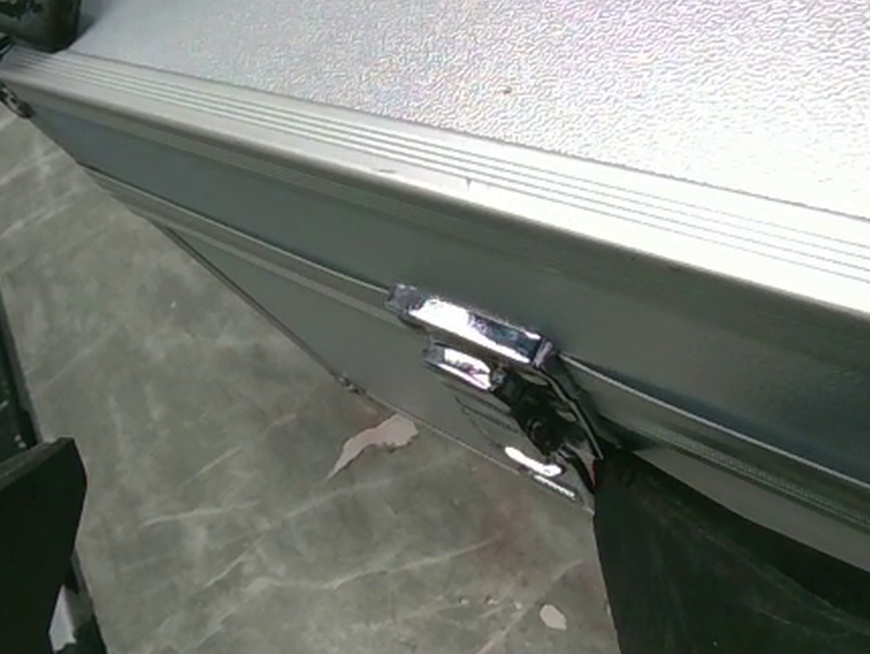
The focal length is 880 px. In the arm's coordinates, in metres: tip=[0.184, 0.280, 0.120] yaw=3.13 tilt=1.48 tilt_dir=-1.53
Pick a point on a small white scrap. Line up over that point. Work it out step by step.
Small white scrap: at (393, 434)
Where the gripper would land: (555, 635)
Gap right in the image ≈ -0.046 m
Gap up in the image ≈ 0.071 m
Image right, in the arm's axes = (cos(yaw), sin(yaw)) = (cos(3.13), sin(3.13)) = (-1.000, 0.012)
Image up, in the arm's axes = (-sin(yaw), cos(yaw)) = (-0.012, -1.000)
Move = gap right × image right + gap up × image up = -0.046 × (-1.000, 0.012) + 0.071 × (-0.012, -1.000) = (0.045, -0.072) m
Goal = tip + move = (0.184, 0.280) + (0.045, -0.072) = (0.229, 0.208) m
Length of the move = √(0.045² + (-0.072)²) = 0.085 m
Lined up to begin with (within 0.02 m)? 0.085 ≥ 0.02, so no
